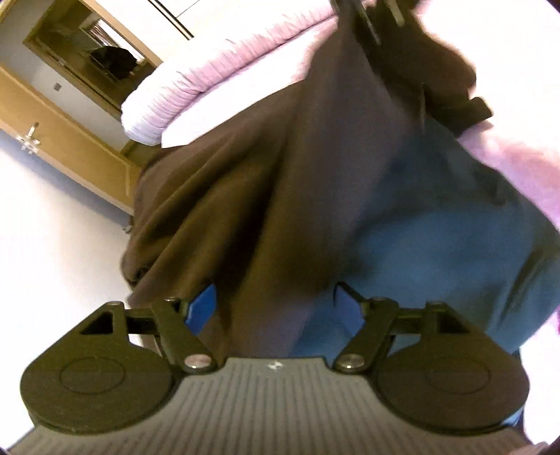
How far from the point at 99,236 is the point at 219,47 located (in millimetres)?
1146

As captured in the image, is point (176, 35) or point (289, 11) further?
point (176, 35)

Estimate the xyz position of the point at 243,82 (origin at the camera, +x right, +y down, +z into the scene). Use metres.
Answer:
(-0.085, -0.363, 0.568)

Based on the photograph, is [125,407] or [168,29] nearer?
[125,407]

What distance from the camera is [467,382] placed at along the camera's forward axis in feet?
0.144

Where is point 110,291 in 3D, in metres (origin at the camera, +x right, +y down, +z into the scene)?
(-0.792, 0.290, 1.031)

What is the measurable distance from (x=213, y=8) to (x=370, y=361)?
2200 millimetres

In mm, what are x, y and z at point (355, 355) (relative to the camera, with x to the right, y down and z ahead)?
(21, 34, 64)

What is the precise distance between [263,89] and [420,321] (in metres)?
0.535

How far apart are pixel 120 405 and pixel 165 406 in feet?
0.035

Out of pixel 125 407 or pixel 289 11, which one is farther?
pixel 289 11

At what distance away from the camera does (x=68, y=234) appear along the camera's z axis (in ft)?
3.200

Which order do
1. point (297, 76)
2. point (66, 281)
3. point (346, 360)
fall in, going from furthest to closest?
point (66, 281) → point (297, 76) → point (346, 360)

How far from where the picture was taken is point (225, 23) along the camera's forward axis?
1.823 feet

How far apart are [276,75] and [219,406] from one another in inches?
23.16

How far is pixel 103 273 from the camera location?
3.470 feet

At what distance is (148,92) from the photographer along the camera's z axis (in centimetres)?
61.6

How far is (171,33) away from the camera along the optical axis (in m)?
1.391

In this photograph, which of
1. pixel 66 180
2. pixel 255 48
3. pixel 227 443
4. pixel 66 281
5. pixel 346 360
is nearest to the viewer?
pixel 227 443

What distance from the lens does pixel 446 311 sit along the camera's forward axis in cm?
8.0

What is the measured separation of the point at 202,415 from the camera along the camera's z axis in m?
0.043

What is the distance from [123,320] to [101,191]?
146.1 cm

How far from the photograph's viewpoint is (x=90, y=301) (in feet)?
2.904
